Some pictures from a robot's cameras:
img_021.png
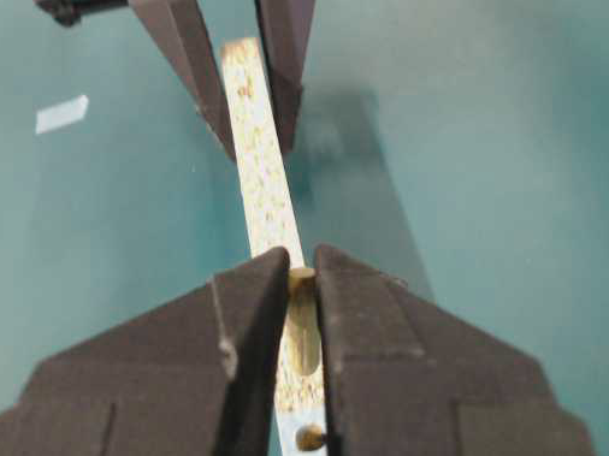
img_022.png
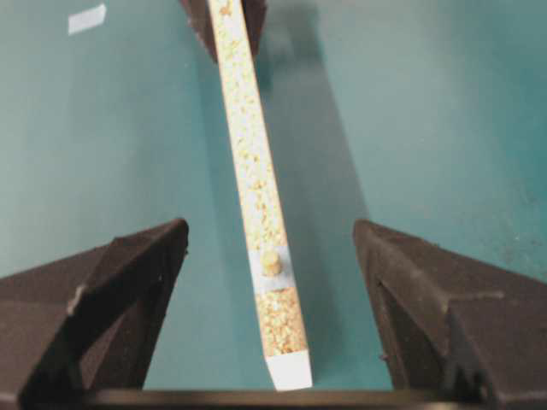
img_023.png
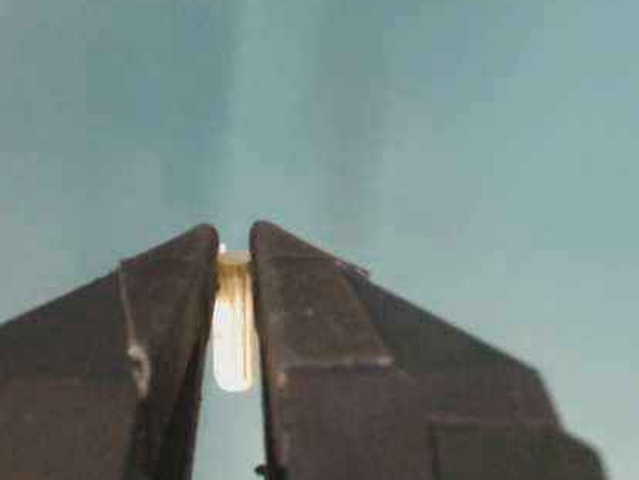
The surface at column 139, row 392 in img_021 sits 8.0 centimetres from the camera.
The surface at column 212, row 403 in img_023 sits 21.0 centimetres from the camera.
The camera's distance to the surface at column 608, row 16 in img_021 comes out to 39.0 centimetres.
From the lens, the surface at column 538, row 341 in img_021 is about 26.6 centimetres away.
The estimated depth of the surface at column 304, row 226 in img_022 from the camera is 28.7 centimetres.
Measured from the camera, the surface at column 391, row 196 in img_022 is 29.0 centimetres away.
